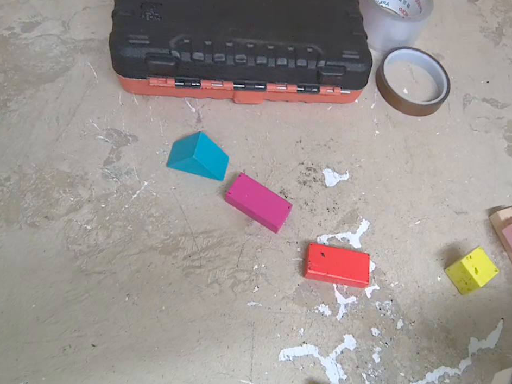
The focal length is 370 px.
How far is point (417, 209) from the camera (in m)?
0.398
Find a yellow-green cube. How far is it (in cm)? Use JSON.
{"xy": [472, 270], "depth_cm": 34.7}
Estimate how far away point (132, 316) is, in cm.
30.8
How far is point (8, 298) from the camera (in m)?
0.297
